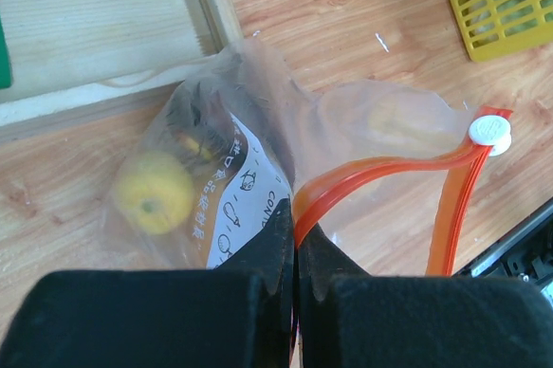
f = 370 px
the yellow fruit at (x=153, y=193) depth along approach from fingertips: 98 millimetres
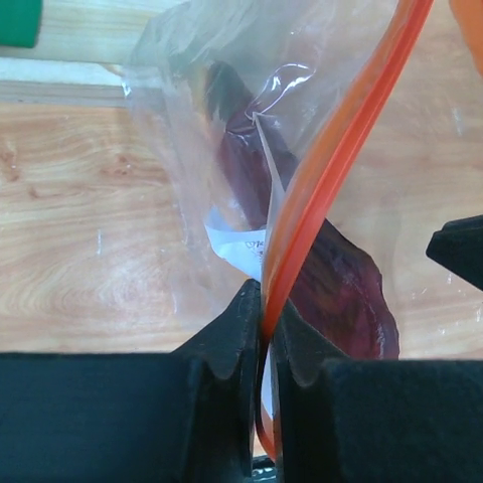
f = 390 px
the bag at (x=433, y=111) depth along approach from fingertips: 257 millimetres
